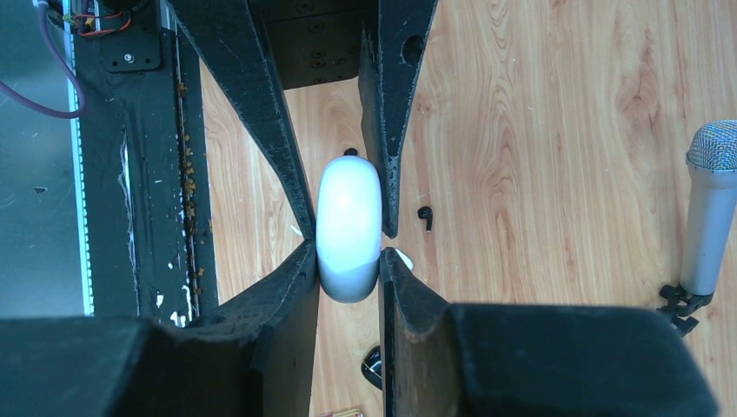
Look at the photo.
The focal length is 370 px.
### I want to know how far pixel [659, 188] is from the camera.
0.471 metres

### I want to know how far pixel [225, 282] is from the camera.
0.458 metres

### I want to know how far pixel [288, 65] is from the camera.
0.157 metres

### I want to know how far pixel [40, 162] is from the camera.
0.454 metres

### I want to know how far pixel [520, 43] is from the camera.
0.473 metres

### I want to know how far pixel [275, 394] is from the camera.
0.069 metres

